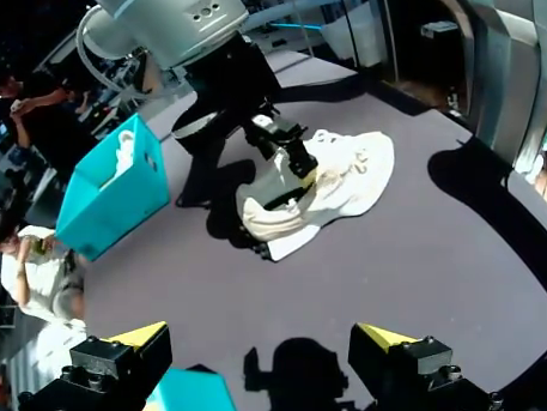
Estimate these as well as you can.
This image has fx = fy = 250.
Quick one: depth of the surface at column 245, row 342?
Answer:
Roughly 0.320 m from the viewpoint.
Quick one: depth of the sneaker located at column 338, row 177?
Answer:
Roughly 0.340 m from the viewpoint.
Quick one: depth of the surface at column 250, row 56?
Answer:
Roughly 0.205 m from the viewpoint.
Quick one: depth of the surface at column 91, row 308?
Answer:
Roughly 0.457 m from the viewpoint.
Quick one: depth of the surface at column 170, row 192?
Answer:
Roughly 0.598 m from the viewpoint.
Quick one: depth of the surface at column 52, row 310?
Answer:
Roughly 0.917 m from the viewpoint.
